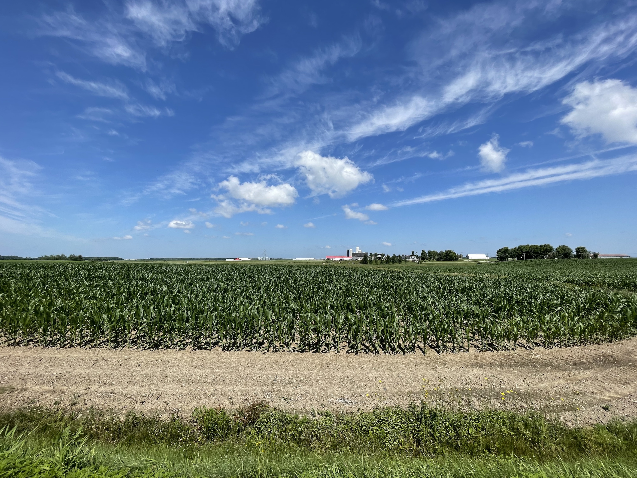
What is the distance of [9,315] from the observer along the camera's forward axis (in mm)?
9477

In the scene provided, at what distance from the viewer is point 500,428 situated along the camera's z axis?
4625 millimetres

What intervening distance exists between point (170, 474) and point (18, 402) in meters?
6.00

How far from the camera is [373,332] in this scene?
32.7 feet

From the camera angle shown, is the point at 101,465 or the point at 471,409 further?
the point at 471,409

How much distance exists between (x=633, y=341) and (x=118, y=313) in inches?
767

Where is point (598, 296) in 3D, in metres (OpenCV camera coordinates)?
(14.36, 2.97, 13.45)

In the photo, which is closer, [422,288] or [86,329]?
[86,329]

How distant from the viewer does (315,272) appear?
108 feet

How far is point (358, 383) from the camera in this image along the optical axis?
6535 mm

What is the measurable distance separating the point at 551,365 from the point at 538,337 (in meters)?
3.26

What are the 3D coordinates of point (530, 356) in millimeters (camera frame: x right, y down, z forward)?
(7002, 3884, 8672)

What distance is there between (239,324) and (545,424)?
8156mm

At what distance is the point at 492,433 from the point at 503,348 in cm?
611

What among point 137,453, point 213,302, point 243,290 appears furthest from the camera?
point 243,290

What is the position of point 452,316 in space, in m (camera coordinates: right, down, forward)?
(5.33, 3.07, 10.41)

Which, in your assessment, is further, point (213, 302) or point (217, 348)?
point (213, 302)

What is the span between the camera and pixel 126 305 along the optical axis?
10.9m

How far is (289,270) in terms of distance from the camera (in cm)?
3522

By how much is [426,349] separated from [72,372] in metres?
10.5

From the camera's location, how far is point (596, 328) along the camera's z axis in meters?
10.2

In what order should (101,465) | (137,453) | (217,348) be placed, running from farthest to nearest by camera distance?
(217,348) > (137,453) > (101,465)

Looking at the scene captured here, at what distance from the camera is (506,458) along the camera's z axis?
11.6 ft
